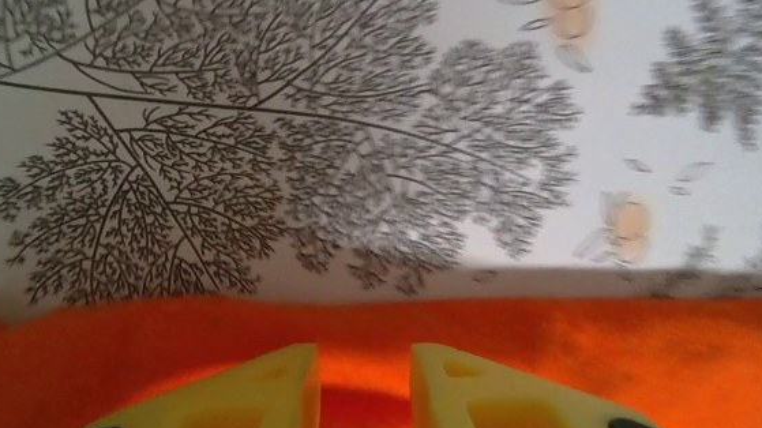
the orange cloth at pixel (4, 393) distance (gripper tips) ... 0.06m
